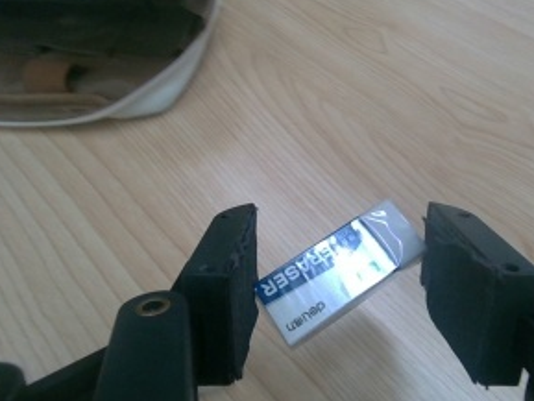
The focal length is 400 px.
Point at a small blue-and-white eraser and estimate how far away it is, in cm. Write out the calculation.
Pixel: (331, 276)
Endpoints: (271, 317), (410, 224)
Size in pixels = √((410 - 271)² + (317 - 224)²) = 167 px
Physical size ≈ 3.7 cm
Distance = focal length × physical size / size in pixels = 400 × 3.7 / 167 = 8.9 cm
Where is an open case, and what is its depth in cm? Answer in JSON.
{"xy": [54, 67], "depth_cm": 21.1}
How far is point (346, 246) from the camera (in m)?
0.089
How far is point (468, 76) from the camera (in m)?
0.209
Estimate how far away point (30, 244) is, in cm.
17.7
